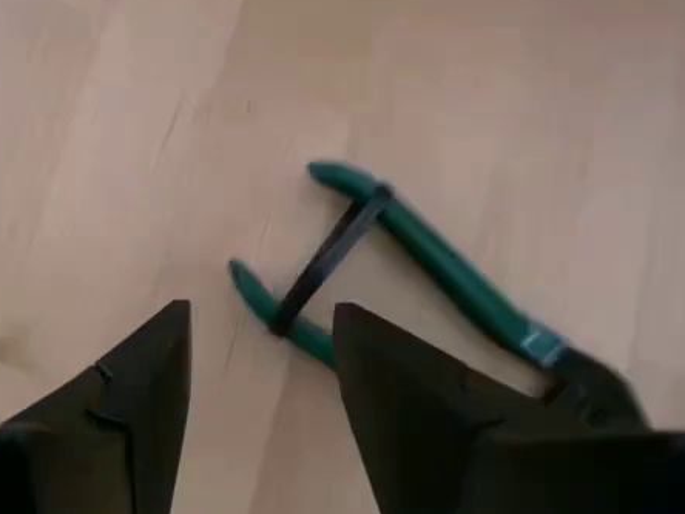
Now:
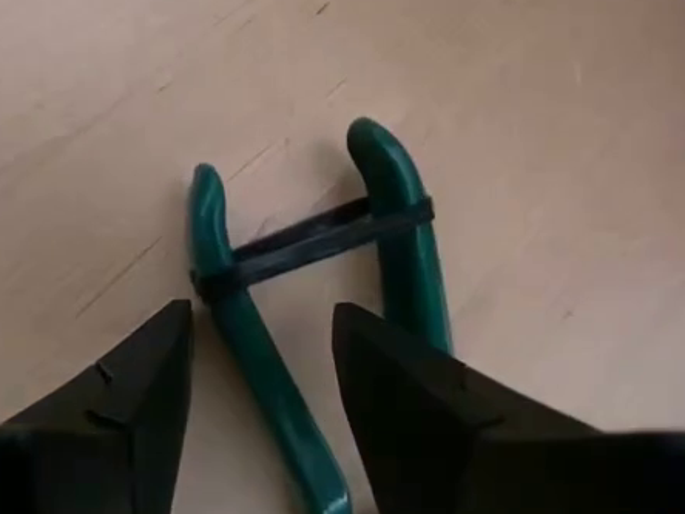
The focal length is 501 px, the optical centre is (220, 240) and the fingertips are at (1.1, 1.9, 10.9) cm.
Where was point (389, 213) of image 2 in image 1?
[363, 208]
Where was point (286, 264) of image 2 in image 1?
[312, 281]
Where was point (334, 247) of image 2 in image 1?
[341, 252]
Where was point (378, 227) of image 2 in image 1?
[358, 222]
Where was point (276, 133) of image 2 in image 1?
[267, 202]
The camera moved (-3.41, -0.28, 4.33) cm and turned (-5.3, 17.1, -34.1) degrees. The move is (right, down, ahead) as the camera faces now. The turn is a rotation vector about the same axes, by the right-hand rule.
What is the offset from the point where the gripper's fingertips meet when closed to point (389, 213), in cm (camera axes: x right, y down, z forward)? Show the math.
Match in image 1: (363, 208)
Lens distortion: small
Without the rotation = (363, 208) rotated by (5.3, -17.1, 34.1) degrees = (225, 206)
Disparity in x = 225 - 389 = -164 px
Pixels from centre = 225 - 220 = 5 px
Depth = (focal length * move right - pixels from centre * move ahead) / disparity = (501 * (-3.41) - 5 * 4.33) / (-164) = (-1708.41 - 21.65) / (-164) = -1730.06 / (-164) = 10.5 cm
Right of the camera = (x - centre x) * depth / focal length = (389 - 220) * 10.5 / 501 = 3.5 cm
Down from the camera = (y - centre y) * depth / focal length = (213 - 240) * 10.5 / 501 = -0.6 cm
Offset = (right, down, depth) - fingertips = (3.5, -0.6, 10.5) - (1.1, 1.9, 10.9) = (2.4, -2.5, -0.4) cm
Between the fingers? no
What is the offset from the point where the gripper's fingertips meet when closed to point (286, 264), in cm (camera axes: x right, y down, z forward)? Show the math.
Match in image 1: (312, 281)
Lens distortion: small
Without the rotation = (312, 281) rotated by (5.3, -17.1, 34.1) degrees = (145, 238)
Disparity in x = 145 - 286 = -141 px
Pixels from centre = 145 - 220 = -75 px
Depth = (focal length * move right - pixels from centre * move ahead) / disparity = (501 * (-3.41) - (-75) * 4.33) / (-141) = (-1708.41 - (-324.75)) / (-141) = -1383.66 / (-141) = 9.8 cm
Right of the camera = (x - centre x) * depth / focal length = (286 - 220) * 9.8 / 501 = 1.3 cm
Down from the camera = (y - centre y) * depth / focal length = (264 - 240) * 9.8 / 501 = 0.5 cm
Offset = (right, down, depth) - fingertips = (1.3, 0.5, 9.8) - (1.1, 1.9, 10.9) = (0.2, -1.4, -1.1) cm
Between the fingers? maybe
